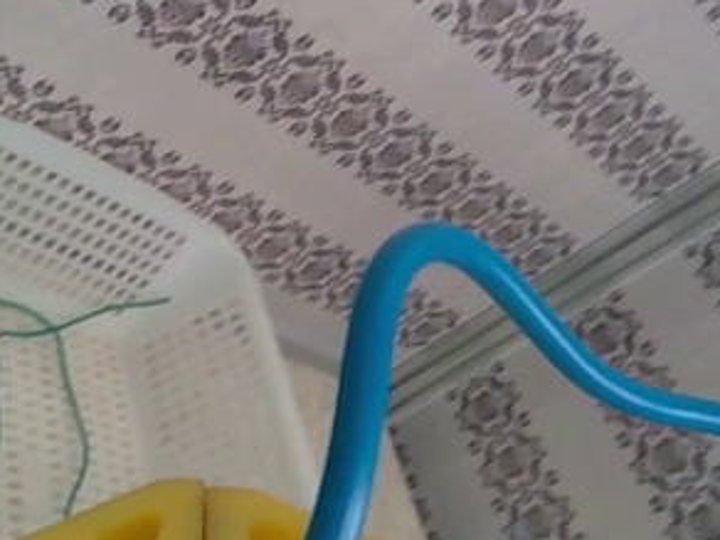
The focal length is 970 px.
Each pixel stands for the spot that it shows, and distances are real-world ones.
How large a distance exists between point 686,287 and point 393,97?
35.7 cm

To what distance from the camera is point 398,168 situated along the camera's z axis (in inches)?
31.02

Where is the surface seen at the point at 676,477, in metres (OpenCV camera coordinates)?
(0.259, 0.170, 0.878)

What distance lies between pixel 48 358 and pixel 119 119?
0.559ft

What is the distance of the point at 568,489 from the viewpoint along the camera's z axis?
0.928 meters

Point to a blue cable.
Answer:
[343, 442]

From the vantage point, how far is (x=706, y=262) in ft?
3.015

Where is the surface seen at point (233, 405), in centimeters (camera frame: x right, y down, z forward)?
(-8.3, 8.7, 63.1)

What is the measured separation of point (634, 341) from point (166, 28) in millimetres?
539

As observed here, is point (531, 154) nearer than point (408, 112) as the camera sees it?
No

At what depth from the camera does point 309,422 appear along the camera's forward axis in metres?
0.850

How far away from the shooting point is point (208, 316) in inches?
26.37

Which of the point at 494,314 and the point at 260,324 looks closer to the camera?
the point at 260,324

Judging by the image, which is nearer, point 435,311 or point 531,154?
point 531,154

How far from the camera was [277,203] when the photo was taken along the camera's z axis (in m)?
0.777

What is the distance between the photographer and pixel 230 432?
623 millimetres

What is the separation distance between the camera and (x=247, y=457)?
2.001ft

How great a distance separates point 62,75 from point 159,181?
0.130 metres
